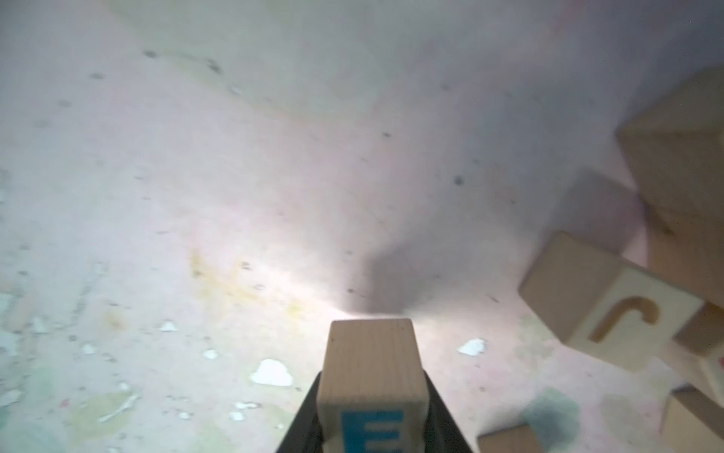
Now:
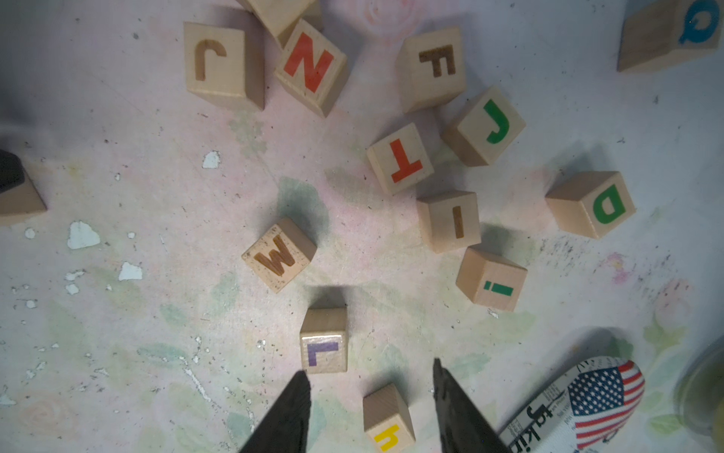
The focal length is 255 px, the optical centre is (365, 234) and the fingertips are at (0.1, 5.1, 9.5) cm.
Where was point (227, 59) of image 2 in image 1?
[652, 329]
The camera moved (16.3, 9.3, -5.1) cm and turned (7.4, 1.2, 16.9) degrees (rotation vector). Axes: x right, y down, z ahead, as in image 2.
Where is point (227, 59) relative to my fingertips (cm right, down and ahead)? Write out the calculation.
Match in image 1: (652, 329)
Lens distortion: small
With the camera's turn undone = (652, 329) rotated by (-7.4, -1.2, -16.9) degrees = (670, 275)
Disparity in x = 670 - 227 = 443 px
Pixels from centre = 670 - 365 = 305 px
Depth = (focal length * move right - pixels from centre * move ahead) / disparity = (255 * 16.3 - 305 * (-5.1)) / 443 = (4156.5 - (-1555.5)) / 443 = 5712 / 443 = 12.9 cm
Right of the camera: about -7.0 cm
Down from the camera: about -8.3 cm
From the fingertips = (right, down, depth) - fingertips = (-7.0, -8.3, 12.9) - (0.1, 5.1, 9.5) = (-7.1, -13.4, 3.4) cm
If I closed now, would that point be between the fingertips? no
